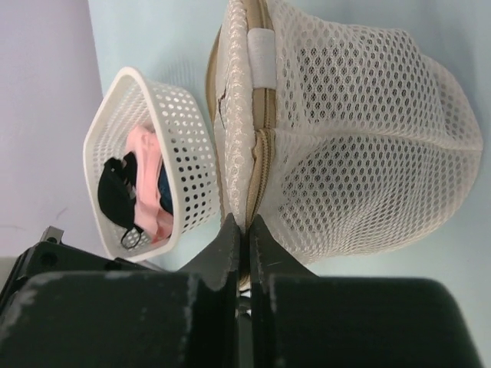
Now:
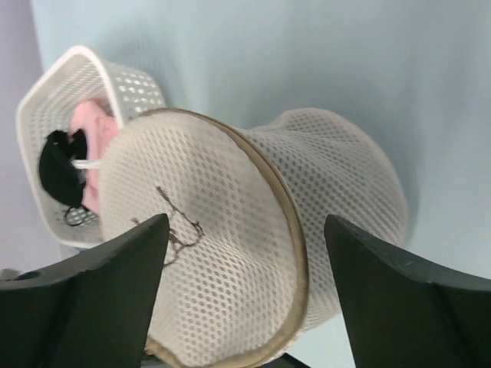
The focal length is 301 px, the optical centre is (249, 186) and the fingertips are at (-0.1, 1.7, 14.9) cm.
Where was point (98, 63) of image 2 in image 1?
[142, 83]
